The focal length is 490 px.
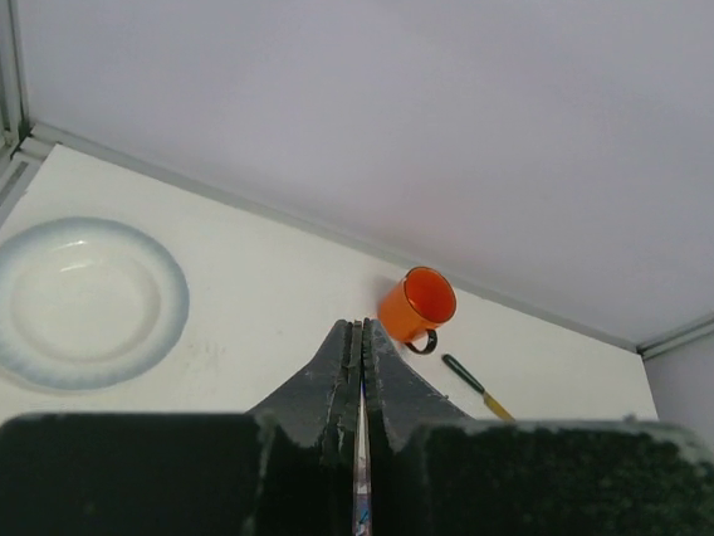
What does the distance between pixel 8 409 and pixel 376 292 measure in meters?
0.482

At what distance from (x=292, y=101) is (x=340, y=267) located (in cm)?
26.2

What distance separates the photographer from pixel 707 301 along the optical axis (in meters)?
0.884

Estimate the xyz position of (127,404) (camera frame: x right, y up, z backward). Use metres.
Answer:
(-0.249, -0.148, -0.534)

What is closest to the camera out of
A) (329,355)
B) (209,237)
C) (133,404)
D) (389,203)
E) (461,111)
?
(329,355)

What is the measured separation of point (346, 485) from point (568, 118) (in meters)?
0.628

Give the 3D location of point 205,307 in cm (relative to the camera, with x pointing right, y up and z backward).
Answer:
(-19.3, -5.1, -63.1)

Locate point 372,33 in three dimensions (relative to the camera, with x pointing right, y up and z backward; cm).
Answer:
(1.7, 25.4, -53.2)

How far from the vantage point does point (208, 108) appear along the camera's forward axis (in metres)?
0.628

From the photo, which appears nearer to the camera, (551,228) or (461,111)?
(461,111)

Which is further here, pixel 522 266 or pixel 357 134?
pixel 522 266

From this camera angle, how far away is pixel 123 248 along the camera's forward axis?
59.2 cm

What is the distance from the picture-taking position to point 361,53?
0.551 meters

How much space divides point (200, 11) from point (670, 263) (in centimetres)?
78.9

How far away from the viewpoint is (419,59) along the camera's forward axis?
55.1 centimetres

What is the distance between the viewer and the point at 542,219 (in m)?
0.744

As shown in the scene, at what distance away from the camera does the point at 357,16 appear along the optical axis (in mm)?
518

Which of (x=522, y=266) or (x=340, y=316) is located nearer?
(x=340, y=316)

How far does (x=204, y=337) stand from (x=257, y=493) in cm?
60.9

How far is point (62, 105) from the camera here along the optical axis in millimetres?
641

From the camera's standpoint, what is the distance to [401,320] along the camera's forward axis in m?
0.698

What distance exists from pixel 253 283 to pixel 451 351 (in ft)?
1.077

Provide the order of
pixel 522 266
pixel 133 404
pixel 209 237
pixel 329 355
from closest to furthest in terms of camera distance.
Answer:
pixel 329 355 → pixel 133 404 → pixel 209 237 → pixel 522 266
